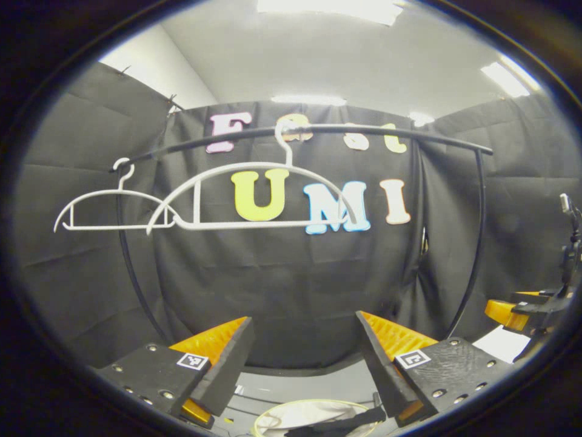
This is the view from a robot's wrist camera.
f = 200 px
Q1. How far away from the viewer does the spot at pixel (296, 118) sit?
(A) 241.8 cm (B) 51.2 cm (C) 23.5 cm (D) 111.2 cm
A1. (D) 111.2 cm

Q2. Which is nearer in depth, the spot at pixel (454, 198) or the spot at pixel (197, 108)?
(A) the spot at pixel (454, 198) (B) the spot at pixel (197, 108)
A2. (A) the spot at pixel (454, 198)

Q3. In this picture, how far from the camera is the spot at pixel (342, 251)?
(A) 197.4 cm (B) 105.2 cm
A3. (B) 105.2 cm

